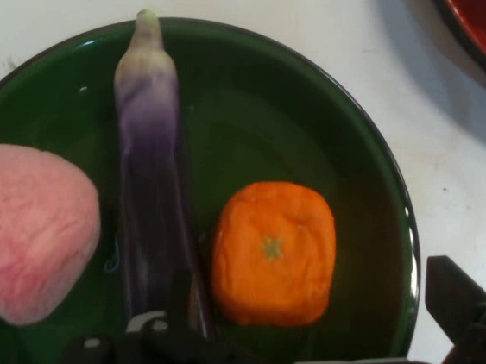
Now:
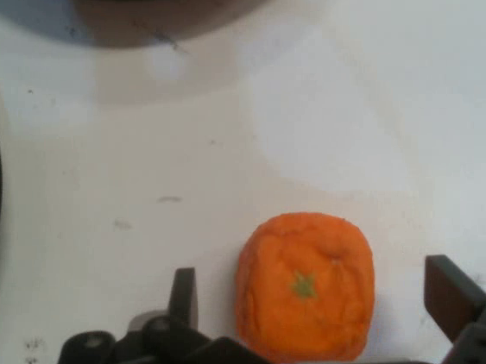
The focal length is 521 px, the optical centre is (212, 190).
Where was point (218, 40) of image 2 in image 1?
out of view
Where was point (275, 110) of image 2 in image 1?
out of view
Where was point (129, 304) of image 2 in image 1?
out of view
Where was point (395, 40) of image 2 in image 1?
out of view
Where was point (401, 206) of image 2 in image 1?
out of view
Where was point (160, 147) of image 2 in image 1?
out of view
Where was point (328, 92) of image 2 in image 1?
out of view
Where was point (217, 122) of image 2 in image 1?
out of view
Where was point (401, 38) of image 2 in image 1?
out of view
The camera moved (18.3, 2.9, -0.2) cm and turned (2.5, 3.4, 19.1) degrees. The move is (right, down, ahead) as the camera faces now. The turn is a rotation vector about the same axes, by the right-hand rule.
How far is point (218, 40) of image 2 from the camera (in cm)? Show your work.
Same point in image 1: out of view, so can't triangulate
Depth ≈ 26.5 cm
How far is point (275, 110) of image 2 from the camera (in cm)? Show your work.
Same point in image 1: out of view, so can't triangulate
Depth ≈ 25.4 cm
